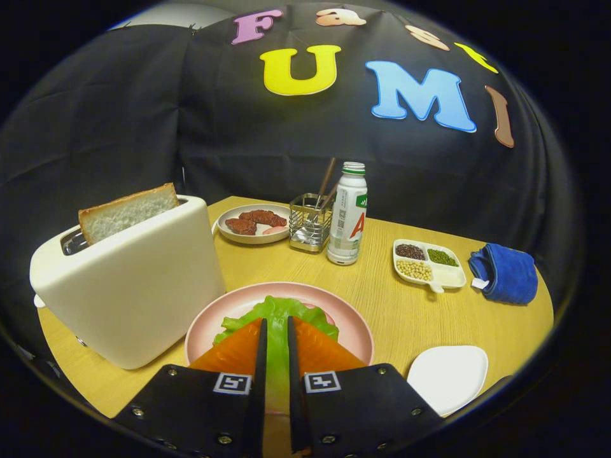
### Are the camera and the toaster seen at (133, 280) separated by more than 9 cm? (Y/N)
Y

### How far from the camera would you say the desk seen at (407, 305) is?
28.9 cm

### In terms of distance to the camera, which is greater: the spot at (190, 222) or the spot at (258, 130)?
the spot at (258, 130)

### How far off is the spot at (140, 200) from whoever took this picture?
15.2 cm

